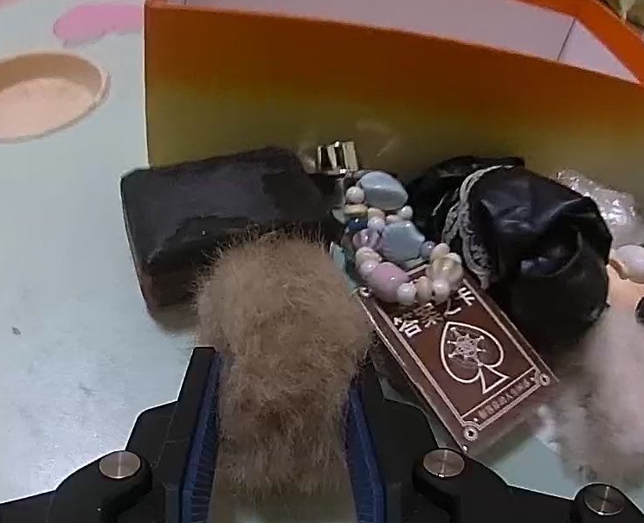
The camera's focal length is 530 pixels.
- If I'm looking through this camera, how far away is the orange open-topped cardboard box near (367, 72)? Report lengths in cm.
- 16.3 cm
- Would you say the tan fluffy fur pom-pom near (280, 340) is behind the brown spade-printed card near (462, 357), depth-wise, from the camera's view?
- No
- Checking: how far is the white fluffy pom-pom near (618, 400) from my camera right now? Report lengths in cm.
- 13.2 cm
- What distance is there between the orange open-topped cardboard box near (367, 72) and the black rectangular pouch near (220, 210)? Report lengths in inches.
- 2.6 in
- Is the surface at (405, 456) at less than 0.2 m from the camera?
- Yes
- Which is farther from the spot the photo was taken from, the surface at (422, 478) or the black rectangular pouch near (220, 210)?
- The black rectangular pouch near (220, 210)
